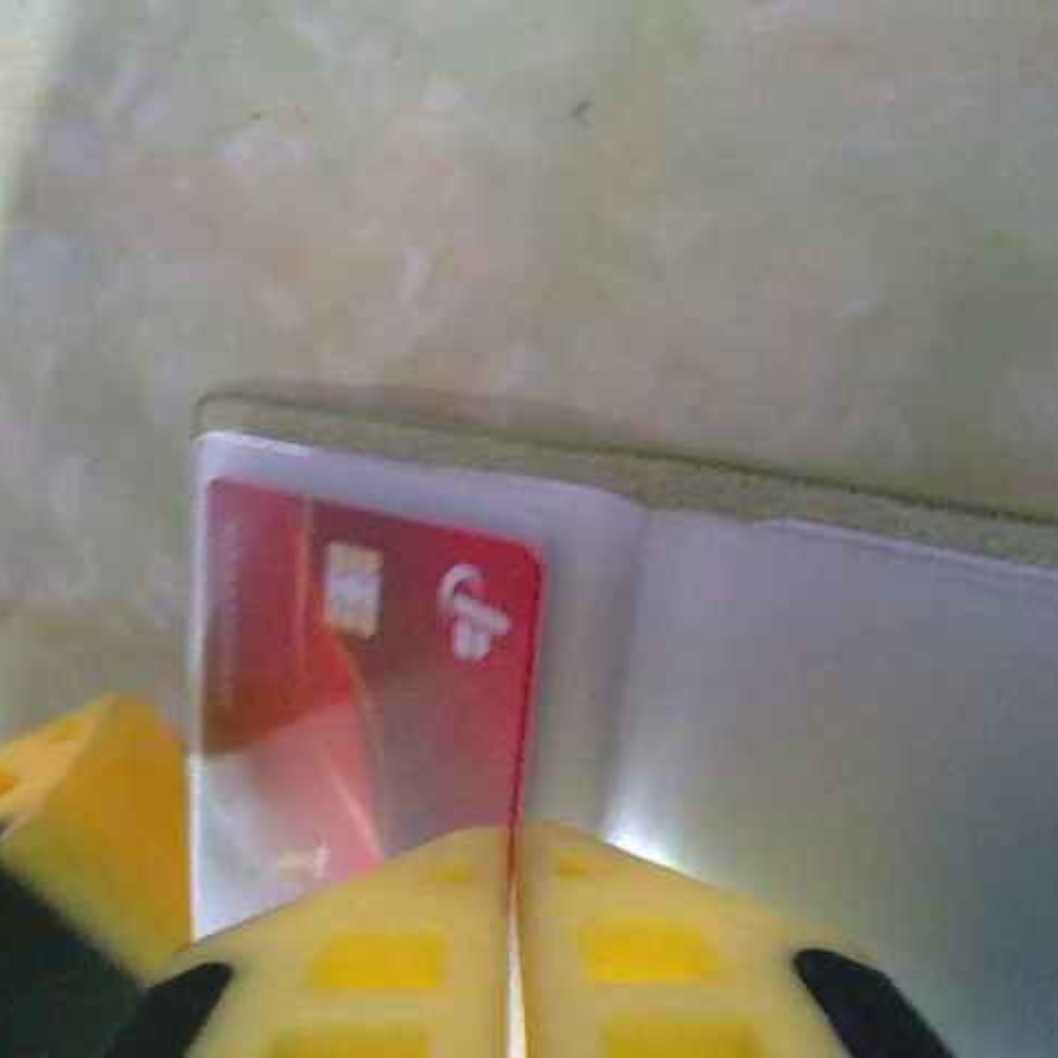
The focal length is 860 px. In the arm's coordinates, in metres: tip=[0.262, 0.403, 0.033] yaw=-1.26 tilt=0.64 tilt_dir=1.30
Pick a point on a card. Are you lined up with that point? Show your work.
Card: at (369, 664)
Where the gripper would land if lowered vertically: (586, 806)
Gap right in the image: about -0.030 m
Gap up in the image: about 0.016 m
Image right, in the arm's axes = (cos(yaw), sin(yaw)) = (cos(-1.26), sin(-1.26)) = (0.306, -0.952)
Image up, in the arm's axes = (-sin(yaw), cos(yaw)) = (0.952, 0.306)
Move = gap right * image right + gap up * image up = -0.030 * (0.306, -0.952) + 0.016 * (0.952, 0.306) = (0.006, 0.033) m
Target = tip + move = (0.262, 0.403) + (0.006, 0.033) = (0.268, 0.436) m
Distance to move = sqrt(0.006^2 + 0.033^2) = 0.034 m
Lined up (within 0.02 m)? 0.034 >= 0.02, so no
